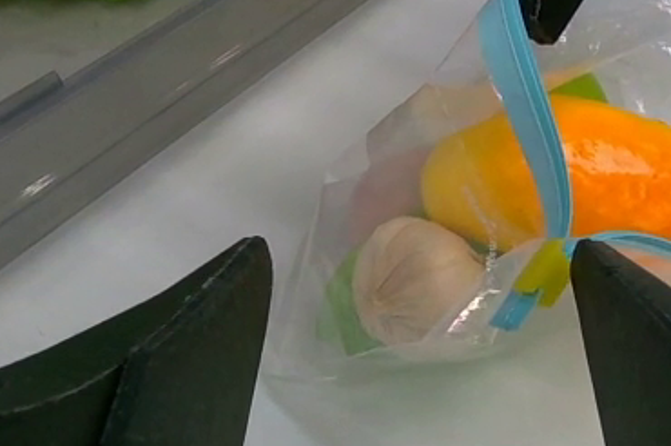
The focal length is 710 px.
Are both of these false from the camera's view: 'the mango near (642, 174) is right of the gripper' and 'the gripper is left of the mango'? no
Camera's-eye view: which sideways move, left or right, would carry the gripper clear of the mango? left
